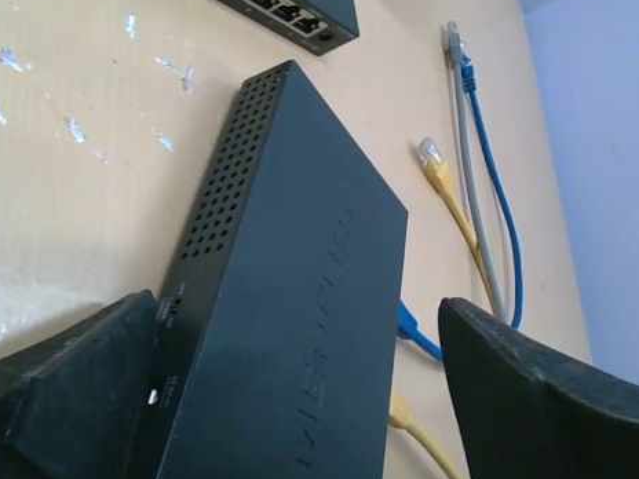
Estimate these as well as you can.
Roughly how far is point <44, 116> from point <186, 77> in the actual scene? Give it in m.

0.06m

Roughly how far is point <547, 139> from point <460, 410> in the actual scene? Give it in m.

0.73m

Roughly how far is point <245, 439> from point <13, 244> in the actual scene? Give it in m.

0.08m

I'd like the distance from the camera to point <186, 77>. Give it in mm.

Point <186, 77> sits about 194mm away.

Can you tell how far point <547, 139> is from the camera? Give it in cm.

The depth is 78cm.

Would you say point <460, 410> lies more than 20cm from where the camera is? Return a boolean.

False

